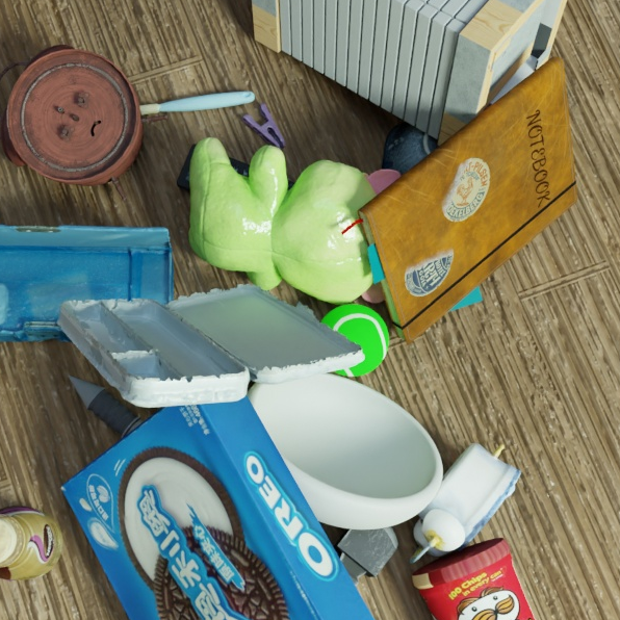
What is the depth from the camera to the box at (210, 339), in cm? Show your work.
Edge pixels: (84, 356), (340, 335)
True span across the view ≈ 19.9 cm
Span in the image = √((340 - 84)² + (356 - 335)²) = 257 px
Focal length ≈ 950 px
Depth = focal length · true span / span in the image = 950 · 19.9 / 257 = 73.6 cm
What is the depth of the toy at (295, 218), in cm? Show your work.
Edge pixels: (189, 201), (366, 238)
True span across the view ≈ 15.9 cm
Span in the image = √((366 - 189)² + (238 - 201)²) = 181 px
Depth = focal length · true span / span in the image = 950 · 15.9 / 181 = 83.5 cm
